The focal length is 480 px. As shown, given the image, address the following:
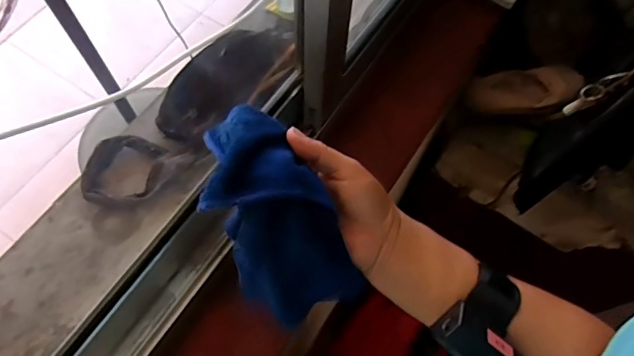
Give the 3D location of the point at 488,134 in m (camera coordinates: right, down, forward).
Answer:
(0.294, -0.074, 0.826)

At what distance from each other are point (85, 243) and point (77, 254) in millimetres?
15

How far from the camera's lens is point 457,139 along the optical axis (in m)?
0.827

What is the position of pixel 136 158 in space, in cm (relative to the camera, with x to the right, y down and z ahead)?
(-22.4, -2.5, 60.0)

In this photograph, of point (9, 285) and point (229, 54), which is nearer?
point (9, 285)

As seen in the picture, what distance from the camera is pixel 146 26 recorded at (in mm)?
1785

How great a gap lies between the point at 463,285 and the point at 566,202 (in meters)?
0.522

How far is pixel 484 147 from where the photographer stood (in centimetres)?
82.6

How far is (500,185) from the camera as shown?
0.810 meters

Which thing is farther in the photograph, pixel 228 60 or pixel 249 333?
pixel 228 60

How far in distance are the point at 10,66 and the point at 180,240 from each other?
4.913 feet

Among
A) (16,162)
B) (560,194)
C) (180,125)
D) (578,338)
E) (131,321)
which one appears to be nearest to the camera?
(578,338)

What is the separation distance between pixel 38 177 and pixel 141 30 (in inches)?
26.13

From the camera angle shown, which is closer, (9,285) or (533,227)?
(9,285)

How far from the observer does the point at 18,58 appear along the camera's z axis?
64.94 inches

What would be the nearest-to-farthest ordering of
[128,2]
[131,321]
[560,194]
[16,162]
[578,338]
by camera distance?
1. [578,338]
2. [131,321]
3. [560,194]
4. [16,162]
5. [128,2]

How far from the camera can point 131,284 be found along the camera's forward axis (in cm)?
46.5

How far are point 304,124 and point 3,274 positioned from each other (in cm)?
38.7

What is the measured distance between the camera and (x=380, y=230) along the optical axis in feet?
1.203

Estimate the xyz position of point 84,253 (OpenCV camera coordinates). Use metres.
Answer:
(-0.269, 0.087, 0.558)

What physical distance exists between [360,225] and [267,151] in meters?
0.092

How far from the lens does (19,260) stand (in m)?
0.556

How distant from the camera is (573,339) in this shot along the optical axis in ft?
1.170
